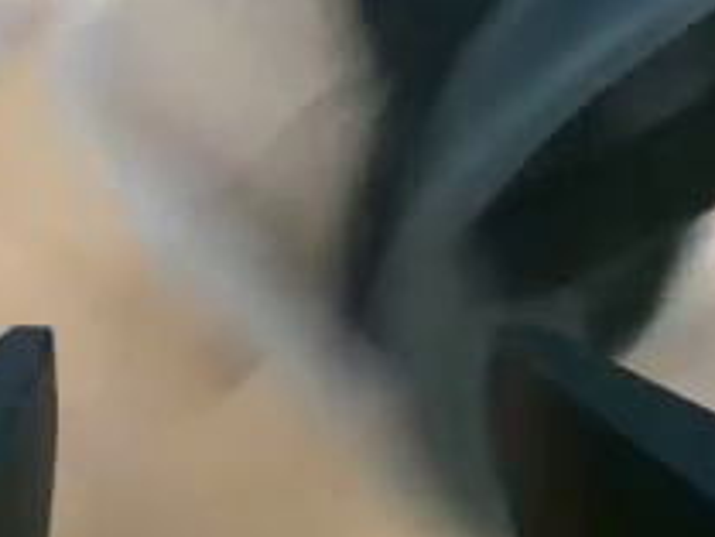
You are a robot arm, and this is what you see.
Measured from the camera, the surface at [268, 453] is 0.369m away.
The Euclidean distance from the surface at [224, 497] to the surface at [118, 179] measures 0.115m.
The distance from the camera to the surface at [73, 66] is 0.392m.
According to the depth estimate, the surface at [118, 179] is 0.385m from the camera.
